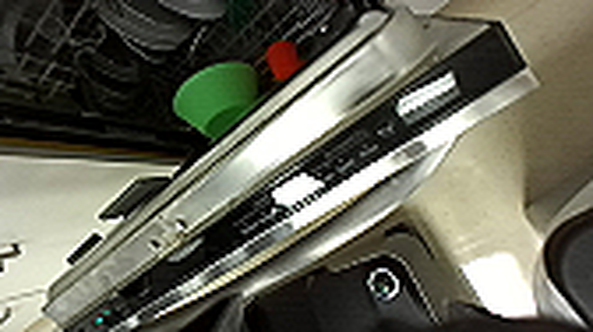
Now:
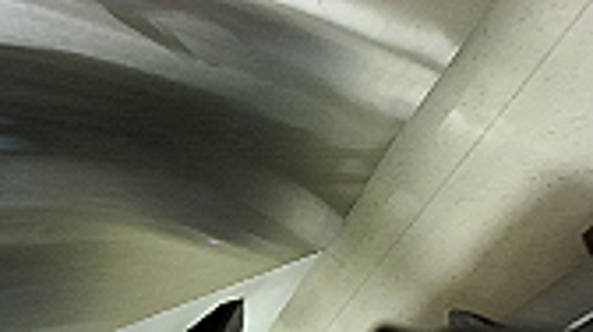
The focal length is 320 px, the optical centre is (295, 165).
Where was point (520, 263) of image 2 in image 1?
[357, 240]
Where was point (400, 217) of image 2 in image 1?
hidden
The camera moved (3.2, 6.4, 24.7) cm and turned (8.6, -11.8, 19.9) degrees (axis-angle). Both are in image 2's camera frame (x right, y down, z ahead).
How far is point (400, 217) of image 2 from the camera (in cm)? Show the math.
In image 1: hidden, so can't triangulate
Depth ≈ 72.5 cm
